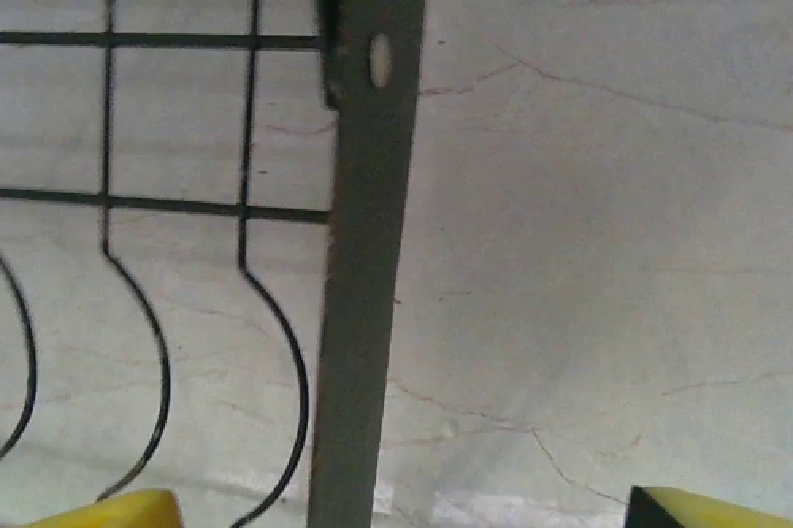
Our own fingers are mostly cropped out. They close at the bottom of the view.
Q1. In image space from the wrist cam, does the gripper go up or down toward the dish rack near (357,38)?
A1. Up

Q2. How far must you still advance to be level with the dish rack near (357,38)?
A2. 2.6 centimetres

